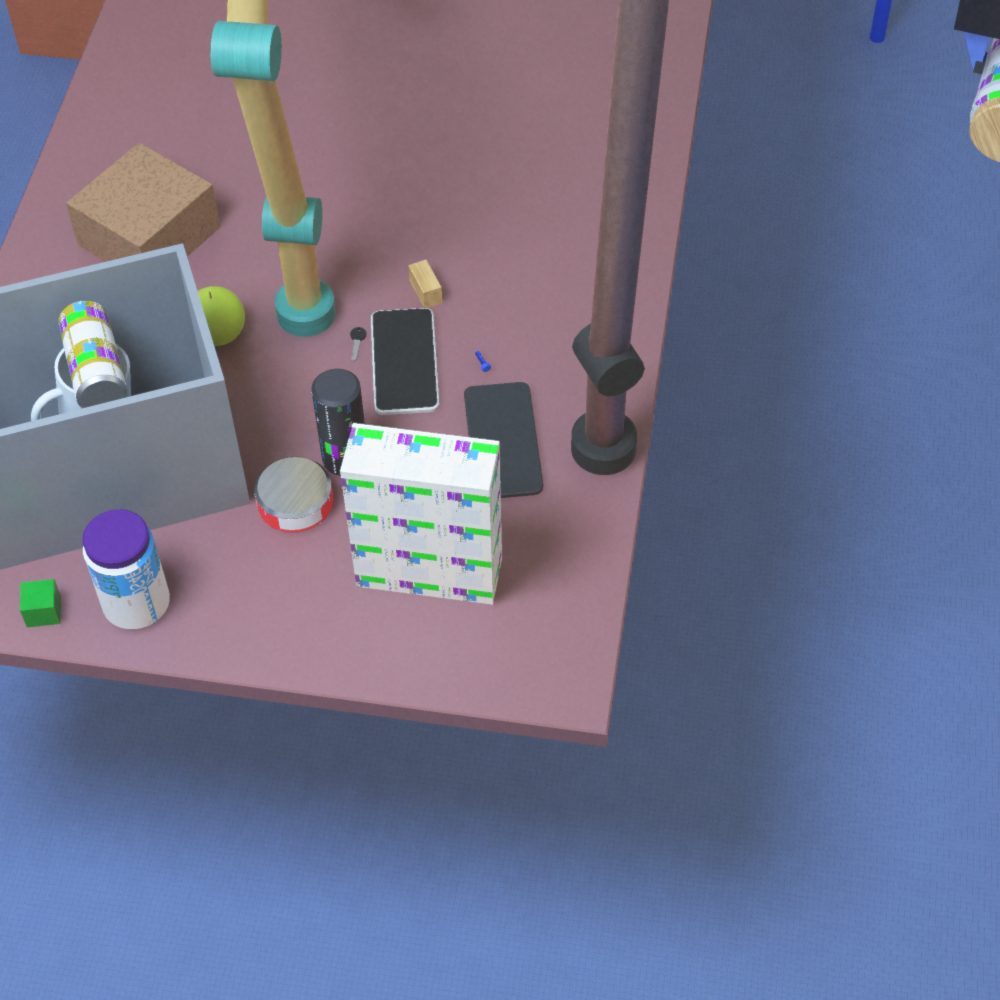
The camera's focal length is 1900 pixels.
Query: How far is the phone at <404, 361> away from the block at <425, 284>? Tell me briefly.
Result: About 0.3 feet, straight-line.
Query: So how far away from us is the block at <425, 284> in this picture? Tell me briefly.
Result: Depth: 7.5 feet.
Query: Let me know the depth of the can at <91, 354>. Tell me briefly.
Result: About 6.5 feet from the camera.
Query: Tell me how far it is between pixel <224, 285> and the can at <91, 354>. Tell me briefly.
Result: About 1.2 feet, straight-line.
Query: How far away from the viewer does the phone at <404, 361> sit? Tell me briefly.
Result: It's roughly 7.3 feet from the lens.
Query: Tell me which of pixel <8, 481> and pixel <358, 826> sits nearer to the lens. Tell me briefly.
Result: Closer: pixel <8, 481>
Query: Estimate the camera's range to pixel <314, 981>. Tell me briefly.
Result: Roughly 8.1 feet.
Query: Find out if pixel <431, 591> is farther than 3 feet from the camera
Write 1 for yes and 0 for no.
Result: 1
